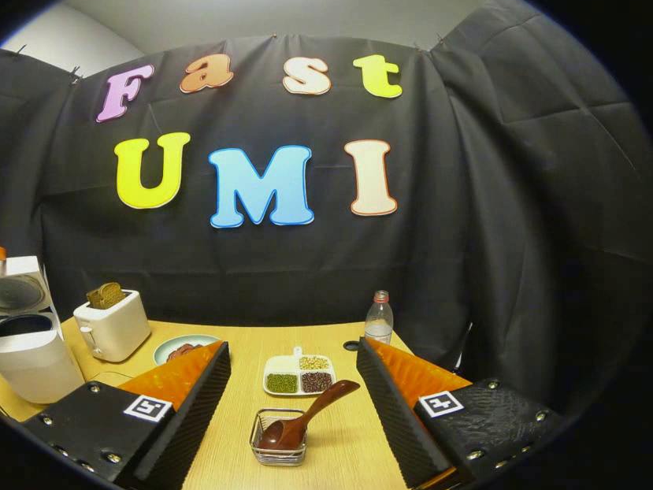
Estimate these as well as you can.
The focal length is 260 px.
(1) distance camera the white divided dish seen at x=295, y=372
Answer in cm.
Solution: approx. 50.8 cm
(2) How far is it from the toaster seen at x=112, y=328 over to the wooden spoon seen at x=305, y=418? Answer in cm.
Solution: approx. 52.2 cm
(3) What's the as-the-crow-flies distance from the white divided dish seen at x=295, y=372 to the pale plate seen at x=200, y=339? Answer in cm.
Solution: approx. 30.4 cm
